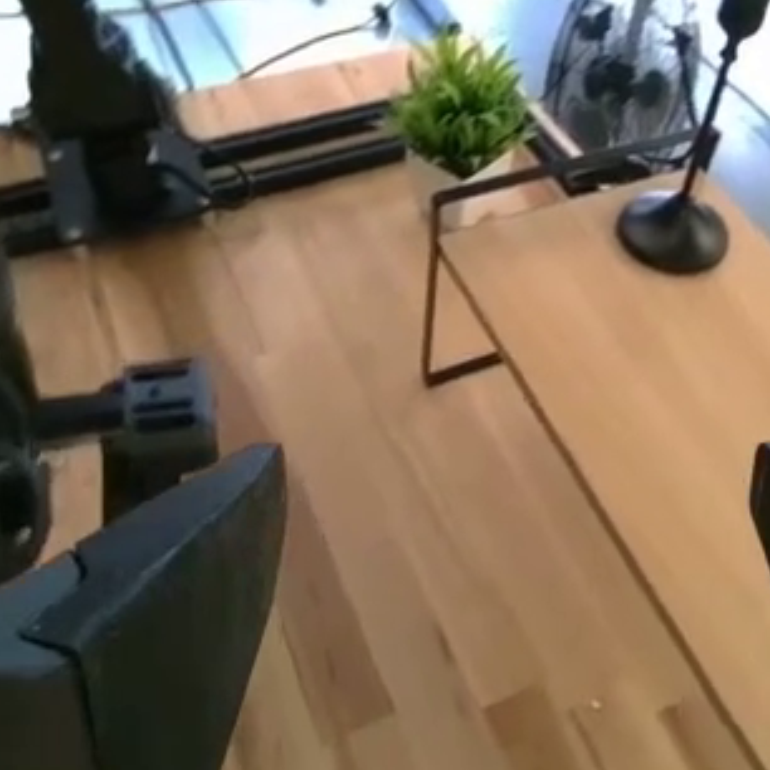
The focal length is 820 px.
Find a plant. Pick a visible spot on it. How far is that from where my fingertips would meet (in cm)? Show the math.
Where the fingertips would meet: pixel (537, 471), depth ≈ 10.9 cm
Plant: pixel (461, 122), depth ≈ 62.4 cm
Forward = object depth - fingertip depth = 62.4 - 10.9 = 51.5 cm
Right of the fingertips ≈ -0.8 cm
Down from the fingertips ≈ -18.0 cm
Straight-line distance = √(forward² + right² + down²) = √(51.5² + (-0.8)² + (-18.0)²) = 54.6 cm
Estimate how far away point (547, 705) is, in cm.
46.5
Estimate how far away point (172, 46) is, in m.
2.408
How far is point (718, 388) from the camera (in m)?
0.437
